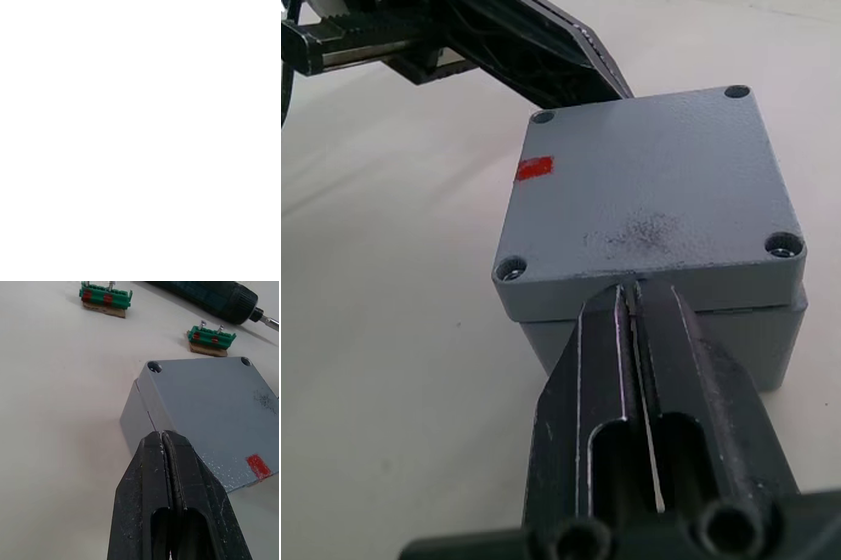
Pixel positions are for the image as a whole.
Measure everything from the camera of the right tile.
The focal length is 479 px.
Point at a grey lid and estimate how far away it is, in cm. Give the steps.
Location: (652, 202)
Opposite edges: (508, 210), (787, 197)
Apparent size = √((787 - 508)² + (210 - 197)²) = 279 px
Physical size ≈ 6.5 cm
Distance = focal length × physical size / apparent size = 479 × 6.5 / 279 = 11.2 cm
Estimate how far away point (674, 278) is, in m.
0.101
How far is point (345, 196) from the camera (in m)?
0.220
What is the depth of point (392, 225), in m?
0.203
